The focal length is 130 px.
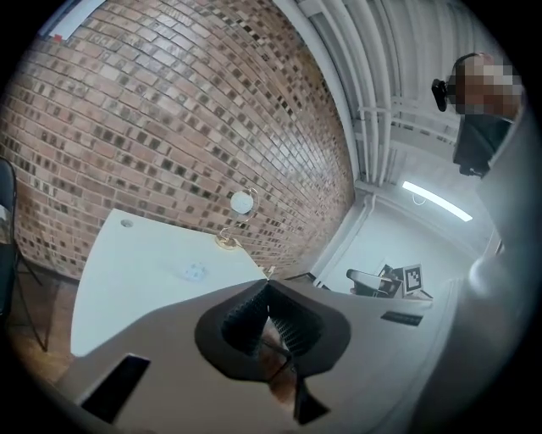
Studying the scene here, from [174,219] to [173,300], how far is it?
50.3cm

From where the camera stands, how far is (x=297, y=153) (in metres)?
1.012

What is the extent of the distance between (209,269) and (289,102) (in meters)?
1.145

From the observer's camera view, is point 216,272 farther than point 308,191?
No

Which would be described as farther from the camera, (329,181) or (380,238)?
(380,238)

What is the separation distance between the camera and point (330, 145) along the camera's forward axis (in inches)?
49.45

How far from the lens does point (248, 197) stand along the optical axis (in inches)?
29.09

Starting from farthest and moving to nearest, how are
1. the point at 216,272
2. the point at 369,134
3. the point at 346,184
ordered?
the point at 346,184 > the point at 369,134 > the point at 216,272

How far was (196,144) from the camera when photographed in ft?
1.819

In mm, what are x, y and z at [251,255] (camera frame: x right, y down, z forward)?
(-166, 427, 1248)

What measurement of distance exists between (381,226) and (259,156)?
10.755 feet

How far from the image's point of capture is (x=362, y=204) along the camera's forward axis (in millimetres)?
2896

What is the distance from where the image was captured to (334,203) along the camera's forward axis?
2.061 meters

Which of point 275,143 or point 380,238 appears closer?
point 275,143

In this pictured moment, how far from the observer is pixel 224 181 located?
2.461ft

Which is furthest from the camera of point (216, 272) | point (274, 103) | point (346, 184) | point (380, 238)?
point (380, 238)

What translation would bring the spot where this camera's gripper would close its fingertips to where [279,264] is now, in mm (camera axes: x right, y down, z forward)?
(157, 672, 1638)

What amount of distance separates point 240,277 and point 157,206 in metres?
0.582

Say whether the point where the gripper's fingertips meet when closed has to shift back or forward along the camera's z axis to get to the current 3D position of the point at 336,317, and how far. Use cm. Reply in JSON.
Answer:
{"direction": "back", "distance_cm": 6.6}

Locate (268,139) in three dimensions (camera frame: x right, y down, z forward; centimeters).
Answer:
(1.0, -50.3, 79.3)

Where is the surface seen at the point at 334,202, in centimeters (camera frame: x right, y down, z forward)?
(116.2, -19.6, 204.0)

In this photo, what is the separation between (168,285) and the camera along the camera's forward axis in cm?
32.0

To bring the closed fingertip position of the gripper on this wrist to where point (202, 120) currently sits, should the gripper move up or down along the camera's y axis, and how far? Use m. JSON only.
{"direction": "up", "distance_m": 0.519}

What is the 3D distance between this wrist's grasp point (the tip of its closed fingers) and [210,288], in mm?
451

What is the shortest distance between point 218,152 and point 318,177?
3.663 feet

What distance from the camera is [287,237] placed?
60.43 inches

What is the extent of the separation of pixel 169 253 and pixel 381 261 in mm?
3642
